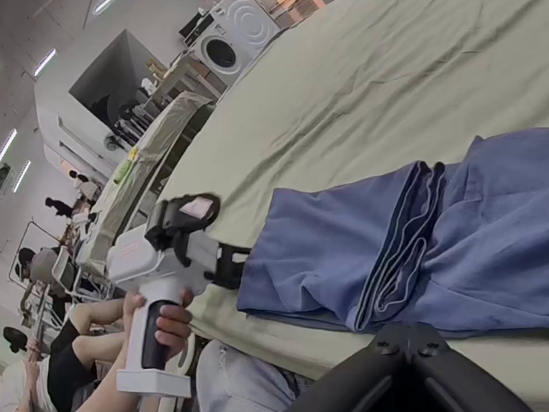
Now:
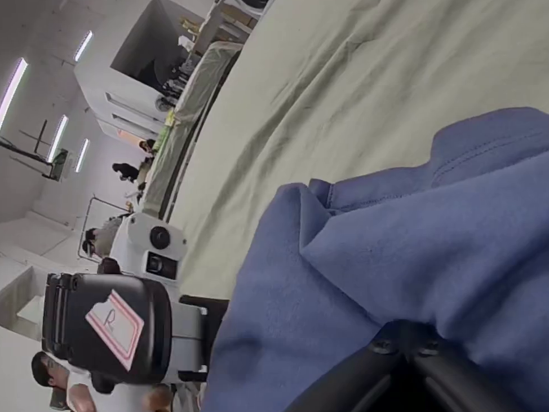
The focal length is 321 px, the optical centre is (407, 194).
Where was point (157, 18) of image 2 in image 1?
[119, 54]
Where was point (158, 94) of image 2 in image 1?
[109, 131]
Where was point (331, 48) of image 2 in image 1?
[320, 115]
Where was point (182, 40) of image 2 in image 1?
[145, 82]
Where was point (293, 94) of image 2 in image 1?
[293, 139]
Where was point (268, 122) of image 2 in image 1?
[272, 154]
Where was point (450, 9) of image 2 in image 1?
[389, 103]
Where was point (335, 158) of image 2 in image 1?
[326, 169]
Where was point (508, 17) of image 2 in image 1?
[412, 109]
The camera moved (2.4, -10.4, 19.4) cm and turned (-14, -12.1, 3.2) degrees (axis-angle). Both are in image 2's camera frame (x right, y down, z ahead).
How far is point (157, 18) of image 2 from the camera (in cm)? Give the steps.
In image 1: (119, 54)
Lens distortion: too large to triangulate
Depth by eye ≈ 471.2 cm
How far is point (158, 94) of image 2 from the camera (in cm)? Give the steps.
In image 1: (109, 131)
Lens distortion: too large to triangulate
Depth by eye ≈ 483.8 cm
